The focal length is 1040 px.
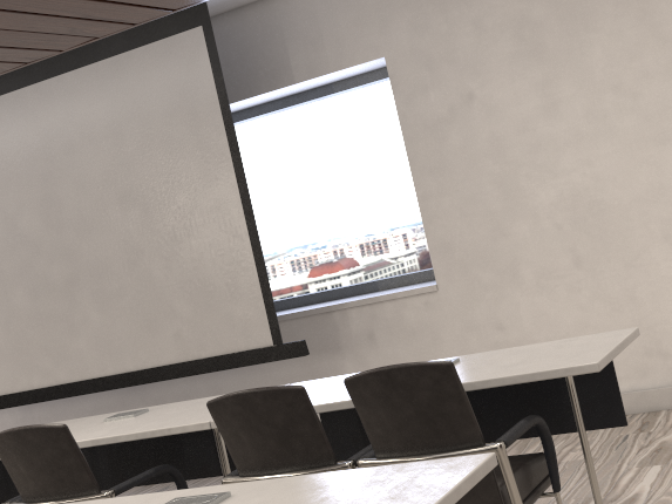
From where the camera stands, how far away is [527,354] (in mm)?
3703

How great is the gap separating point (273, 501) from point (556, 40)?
396 cm

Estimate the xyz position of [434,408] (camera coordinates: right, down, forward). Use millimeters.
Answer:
(295, 465, 3124)

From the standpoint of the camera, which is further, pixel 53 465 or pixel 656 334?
pixel 656 334

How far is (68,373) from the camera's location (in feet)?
22.8

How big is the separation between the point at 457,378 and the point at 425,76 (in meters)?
3.42

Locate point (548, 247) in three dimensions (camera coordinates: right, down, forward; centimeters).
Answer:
(122, -2, 593)

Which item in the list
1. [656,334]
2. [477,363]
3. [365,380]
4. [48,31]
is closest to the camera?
[365,380]

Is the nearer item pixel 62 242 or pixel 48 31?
pixel 48 31

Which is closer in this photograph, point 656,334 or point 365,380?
point 365,380

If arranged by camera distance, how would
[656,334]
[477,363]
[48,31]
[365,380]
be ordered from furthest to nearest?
[656,334] > [48,31] > [477,363] > [365,380]

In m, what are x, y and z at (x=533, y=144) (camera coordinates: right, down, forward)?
(1.13, -0.61, 5.89)

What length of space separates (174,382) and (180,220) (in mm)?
1475

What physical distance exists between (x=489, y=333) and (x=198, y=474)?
2.14m

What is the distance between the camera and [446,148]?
6.15 metres

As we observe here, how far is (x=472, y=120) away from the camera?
6.05 metres

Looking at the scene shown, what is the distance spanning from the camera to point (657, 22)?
17.9 feet

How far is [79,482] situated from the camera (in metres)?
3.87

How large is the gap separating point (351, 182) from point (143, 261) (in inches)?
57.1

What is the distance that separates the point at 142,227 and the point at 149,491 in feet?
5.77

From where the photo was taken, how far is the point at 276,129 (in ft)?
23.7

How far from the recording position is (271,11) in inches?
260

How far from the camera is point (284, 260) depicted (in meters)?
7.31
